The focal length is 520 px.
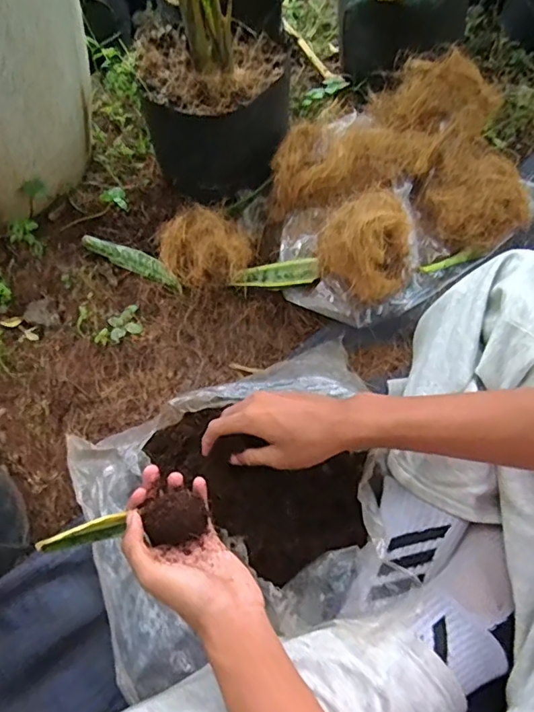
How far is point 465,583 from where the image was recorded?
1.557 feet

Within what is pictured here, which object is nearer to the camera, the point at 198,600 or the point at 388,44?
the point at 198,600

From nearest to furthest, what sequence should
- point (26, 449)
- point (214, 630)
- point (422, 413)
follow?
point (214, 630) → point (422, 413) → point (26, 449)

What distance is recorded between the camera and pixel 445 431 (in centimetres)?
42.9

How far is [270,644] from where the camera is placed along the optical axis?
15.56 inches

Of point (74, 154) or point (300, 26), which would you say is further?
point (300, 26)

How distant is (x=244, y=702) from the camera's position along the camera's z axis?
364 mm

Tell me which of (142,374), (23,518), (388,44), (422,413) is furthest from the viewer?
(388,44)

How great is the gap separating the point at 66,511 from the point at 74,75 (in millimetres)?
529

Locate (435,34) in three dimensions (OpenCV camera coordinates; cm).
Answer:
(25.2, -47.9, 77.3)

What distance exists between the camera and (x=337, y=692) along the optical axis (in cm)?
40.4

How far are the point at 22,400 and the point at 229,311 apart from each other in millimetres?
290

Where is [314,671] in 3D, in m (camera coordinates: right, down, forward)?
(0.038, 0.254, 0.417)

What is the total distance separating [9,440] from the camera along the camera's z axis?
62.7 cm

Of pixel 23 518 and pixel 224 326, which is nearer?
pixel 23 518

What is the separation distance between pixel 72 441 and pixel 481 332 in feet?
1.498

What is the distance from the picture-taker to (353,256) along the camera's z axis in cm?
60.5

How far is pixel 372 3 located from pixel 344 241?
0.390m

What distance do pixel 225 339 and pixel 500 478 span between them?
14.81 inches

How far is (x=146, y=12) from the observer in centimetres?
98.5

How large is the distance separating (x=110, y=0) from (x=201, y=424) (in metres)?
0.811

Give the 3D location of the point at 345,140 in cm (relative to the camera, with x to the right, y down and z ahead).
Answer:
(10.8, -29.7, 71.5)

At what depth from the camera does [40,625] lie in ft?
1.660
